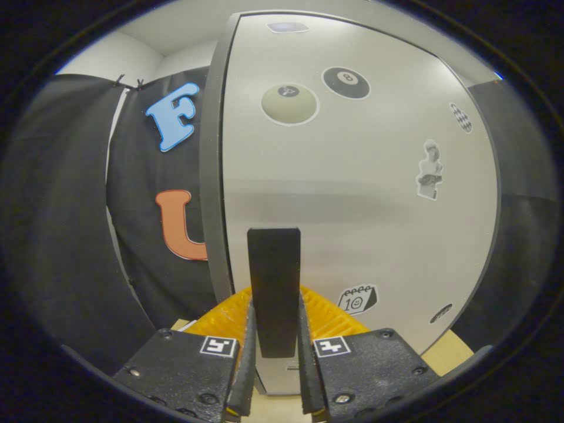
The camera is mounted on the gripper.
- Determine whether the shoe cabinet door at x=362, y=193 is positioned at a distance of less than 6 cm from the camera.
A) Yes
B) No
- B) No
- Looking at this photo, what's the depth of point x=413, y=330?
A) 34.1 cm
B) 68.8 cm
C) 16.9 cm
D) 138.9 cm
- C) 16.9 cm
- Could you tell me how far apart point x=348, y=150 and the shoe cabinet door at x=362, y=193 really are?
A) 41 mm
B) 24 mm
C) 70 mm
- A) 41 mm
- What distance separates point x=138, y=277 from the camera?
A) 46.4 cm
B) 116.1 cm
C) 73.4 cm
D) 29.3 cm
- C) 73.4 cm
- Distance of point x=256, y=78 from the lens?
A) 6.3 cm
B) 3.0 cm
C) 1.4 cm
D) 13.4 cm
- D) 13.4 cm
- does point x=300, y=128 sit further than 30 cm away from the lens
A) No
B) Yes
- A) No
